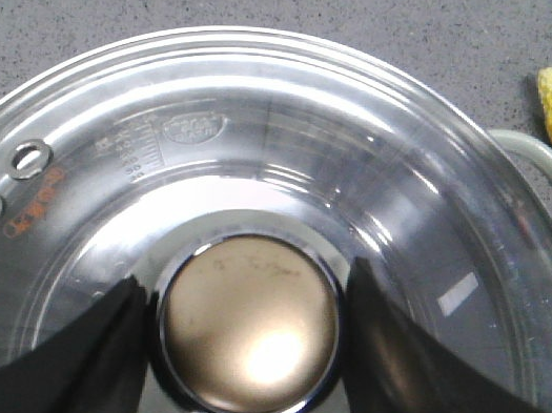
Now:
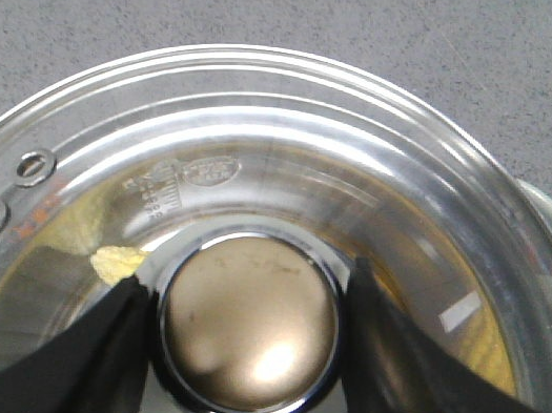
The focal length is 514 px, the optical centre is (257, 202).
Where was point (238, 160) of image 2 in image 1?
[222, 115]
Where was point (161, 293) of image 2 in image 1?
moved
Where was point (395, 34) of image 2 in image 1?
out of view
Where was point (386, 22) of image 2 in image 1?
out of view
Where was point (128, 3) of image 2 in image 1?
out of view
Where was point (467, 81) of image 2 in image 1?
[467, 23]
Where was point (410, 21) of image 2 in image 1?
out of view
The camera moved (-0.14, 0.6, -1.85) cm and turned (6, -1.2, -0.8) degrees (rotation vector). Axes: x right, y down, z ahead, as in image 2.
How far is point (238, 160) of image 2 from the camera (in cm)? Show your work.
Match in image 1: (222, 115)
Lens distortion: small
Corrected for the turn = (222, 115) rotated by (-6, 1.2, 0.8) degrees = (234, 169)
Parallax in y = 169 - 160 = 9 px, too small to triangulate
Estimated depth: about 19.8 cm
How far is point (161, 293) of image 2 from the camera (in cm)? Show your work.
Match in image 1: it moved, so can't triangulate
Estimated depth: about 11.5 cm
